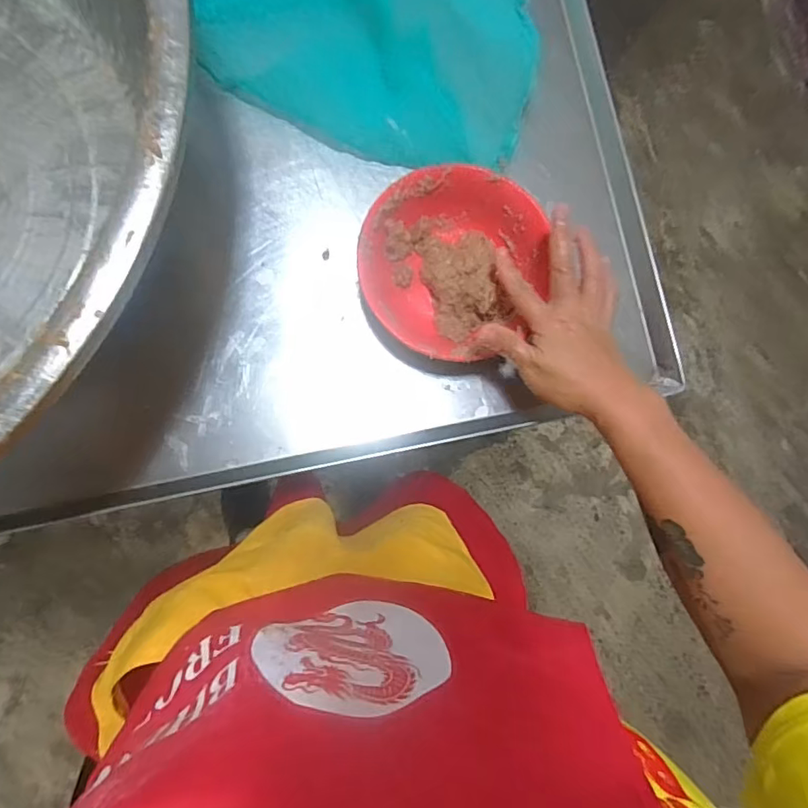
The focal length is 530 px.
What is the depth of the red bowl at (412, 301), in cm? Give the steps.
Endpoints: (454, 164), (454, 363)
Actual span: about 17.9 cm
Span in pixels = 363 - 164 = 199 px
Distance = focal length * actual span / span in pixels = 530 * 17.9 / 199 = 47.7 cm
